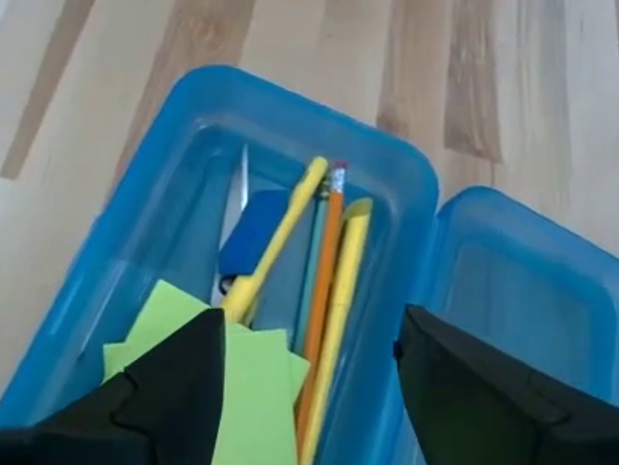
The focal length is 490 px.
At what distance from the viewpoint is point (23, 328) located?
207 millimetres

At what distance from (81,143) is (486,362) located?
23.0 centimetres

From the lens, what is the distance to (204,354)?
8.0cm

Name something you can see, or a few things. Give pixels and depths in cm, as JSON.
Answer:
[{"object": "blue eraser", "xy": [257, 231], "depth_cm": 24.1}, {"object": "open blue plastic box", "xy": [152, 139], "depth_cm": 22.4}]

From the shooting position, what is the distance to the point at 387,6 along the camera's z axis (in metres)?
0.341

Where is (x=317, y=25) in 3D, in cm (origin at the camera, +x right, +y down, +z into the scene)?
(0.4, -13.1, 31.8)

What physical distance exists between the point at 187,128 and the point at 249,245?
73mm

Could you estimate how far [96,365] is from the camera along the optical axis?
0.209m

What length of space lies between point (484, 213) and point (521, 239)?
2.9 centimetres

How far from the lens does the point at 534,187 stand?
318 millimetres

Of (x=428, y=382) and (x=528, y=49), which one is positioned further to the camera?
(x=528, y=49)

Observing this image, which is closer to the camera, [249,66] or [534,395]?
[534,395]

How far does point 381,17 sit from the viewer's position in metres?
0.336

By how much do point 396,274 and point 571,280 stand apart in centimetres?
11.2

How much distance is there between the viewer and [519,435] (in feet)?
0.210

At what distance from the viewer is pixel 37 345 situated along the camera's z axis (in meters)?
0.179

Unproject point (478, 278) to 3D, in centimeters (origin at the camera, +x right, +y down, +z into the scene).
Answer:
(9.0, 2.5, 27.6)

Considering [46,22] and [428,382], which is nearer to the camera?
[428,382]
